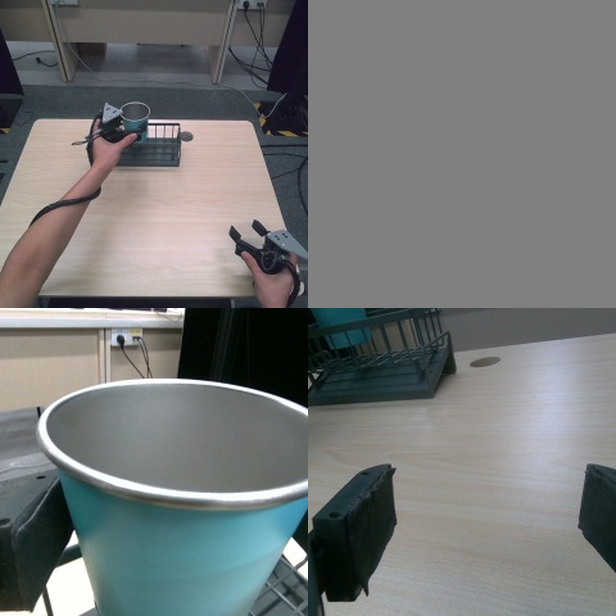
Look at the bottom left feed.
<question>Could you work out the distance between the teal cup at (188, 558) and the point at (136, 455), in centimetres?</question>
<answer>7.3 centimetres</answer>
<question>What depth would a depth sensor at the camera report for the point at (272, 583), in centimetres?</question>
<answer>21.3 centimetres</answer>
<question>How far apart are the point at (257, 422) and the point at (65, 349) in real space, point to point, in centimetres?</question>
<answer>141.6 centimetres</answer>
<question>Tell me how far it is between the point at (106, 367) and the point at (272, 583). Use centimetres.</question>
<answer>142.6 centimetres</answer>
